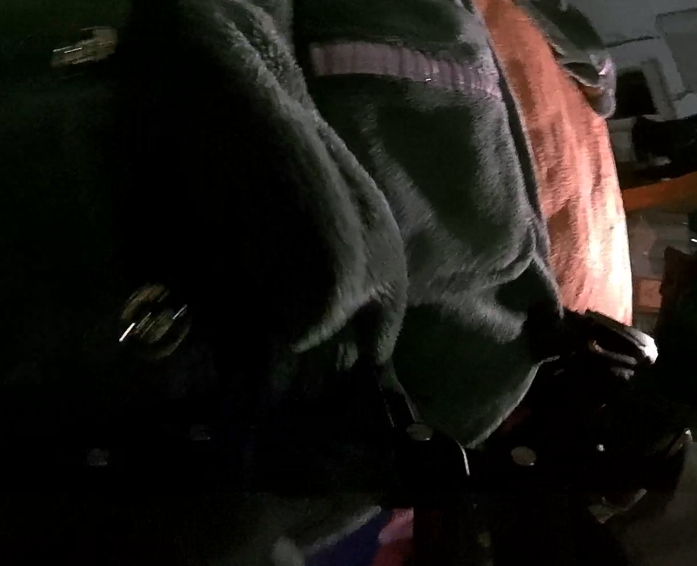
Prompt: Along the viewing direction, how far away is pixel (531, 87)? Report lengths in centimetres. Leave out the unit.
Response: 25.4

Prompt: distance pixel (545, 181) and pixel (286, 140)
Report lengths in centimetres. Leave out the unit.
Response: 26.6

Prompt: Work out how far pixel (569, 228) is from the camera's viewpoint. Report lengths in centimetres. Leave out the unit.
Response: 29.0

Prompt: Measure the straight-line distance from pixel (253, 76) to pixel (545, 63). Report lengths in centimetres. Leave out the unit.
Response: 35.7

